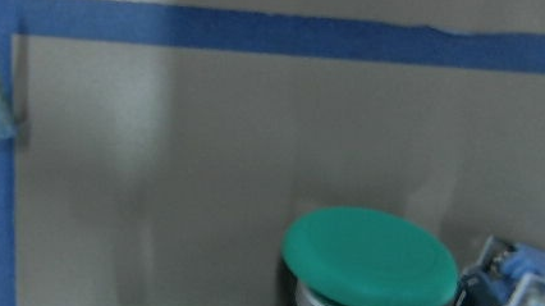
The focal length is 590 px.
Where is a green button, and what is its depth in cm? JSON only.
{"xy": [369, 260], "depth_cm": 13.3}
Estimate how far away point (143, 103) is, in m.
0.15
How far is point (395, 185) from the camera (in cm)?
16.0
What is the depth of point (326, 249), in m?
0.14
